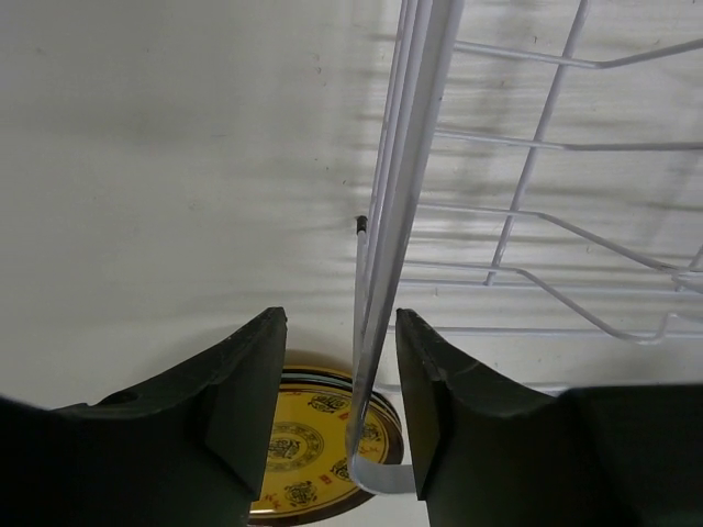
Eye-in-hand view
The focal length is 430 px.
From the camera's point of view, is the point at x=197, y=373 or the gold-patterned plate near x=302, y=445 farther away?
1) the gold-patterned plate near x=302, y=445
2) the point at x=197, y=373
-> 1
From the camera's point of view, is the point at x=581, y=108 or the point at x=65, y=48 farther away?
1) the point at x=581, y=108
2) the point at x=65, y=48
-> 1
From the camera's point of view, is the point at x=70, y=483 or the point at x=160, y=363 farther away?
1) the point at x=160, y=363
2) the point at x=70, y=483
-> 1
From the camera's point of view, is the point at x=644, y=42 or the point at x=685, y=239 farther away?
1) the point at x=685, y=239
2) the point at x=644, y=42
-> 1
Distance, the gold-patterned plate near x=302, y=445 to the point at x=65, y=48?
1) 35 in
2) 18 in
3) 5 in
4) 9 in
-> 4
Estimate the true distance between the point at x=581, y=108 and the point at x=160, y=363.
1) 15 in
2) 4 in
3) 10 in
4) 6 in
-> 3
